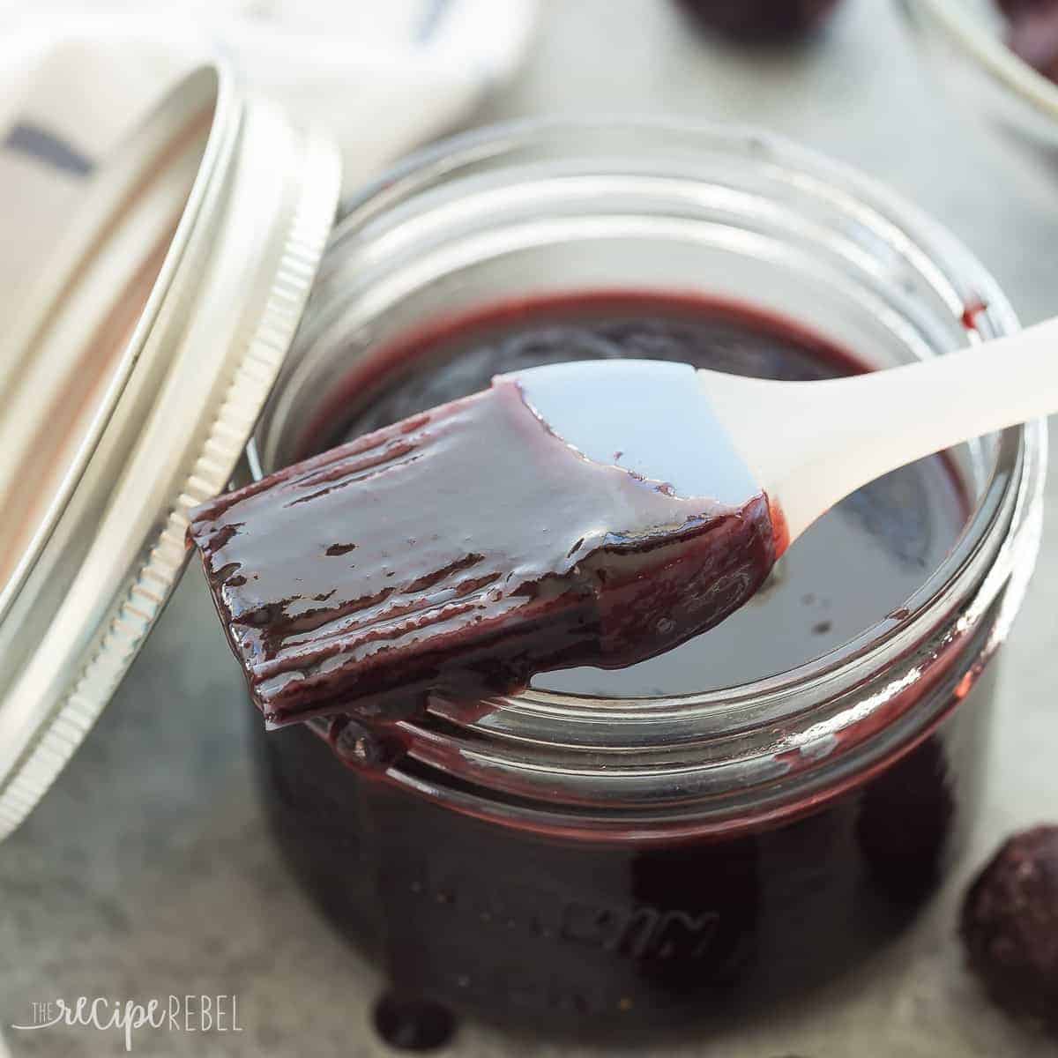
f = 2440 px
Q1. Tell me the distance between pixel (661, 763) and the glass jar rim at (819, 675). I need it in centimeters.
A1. Around 2 centimeters.

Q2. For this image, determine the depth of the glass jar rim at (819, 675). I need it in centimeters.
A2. Around 25 centimeters.

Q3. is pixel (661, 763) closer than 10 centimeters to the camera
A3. No.

